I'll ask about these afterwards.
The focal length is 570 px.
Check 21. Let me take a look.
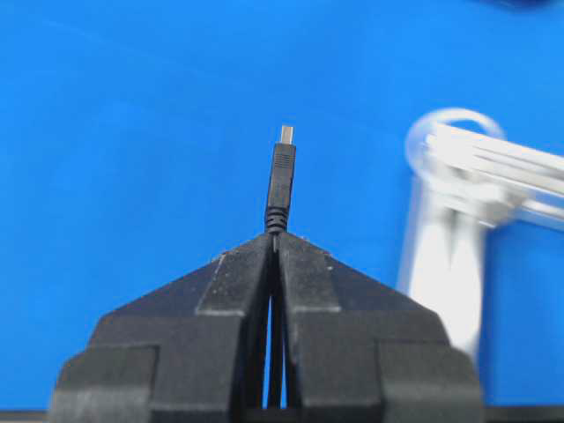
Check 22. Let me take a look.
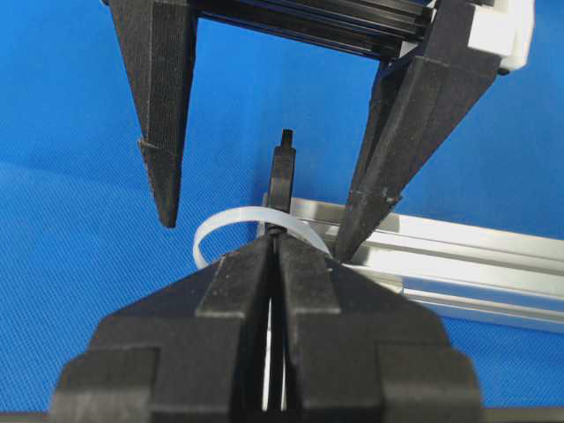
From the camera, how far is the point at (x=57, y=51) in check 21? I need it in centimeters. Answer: 35.5
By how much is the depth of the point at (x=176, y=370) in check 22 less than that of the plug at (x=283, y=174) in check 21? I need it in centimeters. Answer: 9.9
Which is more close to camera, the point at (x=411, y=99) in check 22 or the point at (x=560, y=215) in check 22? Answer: point at (x=411, y=99) in check 22
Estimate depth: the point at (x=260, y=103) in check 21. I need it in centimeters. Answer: 35.2
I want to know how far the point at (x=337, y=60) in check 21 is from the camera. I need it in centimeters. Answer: 38.7
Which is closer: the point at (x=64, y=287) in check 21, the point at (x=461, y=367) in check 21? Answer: point at (x=461, y=367) in check 21
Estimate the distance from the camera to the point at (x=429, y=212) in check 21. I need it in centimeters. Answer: 28.6
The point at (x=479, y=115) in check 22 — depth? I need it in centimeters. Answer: 31.8
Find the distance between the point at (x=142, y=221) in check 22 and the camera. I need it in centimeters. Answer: 24.5
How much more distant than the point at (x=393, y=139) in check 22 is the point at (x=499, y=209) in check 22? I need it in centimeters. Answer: 13.4
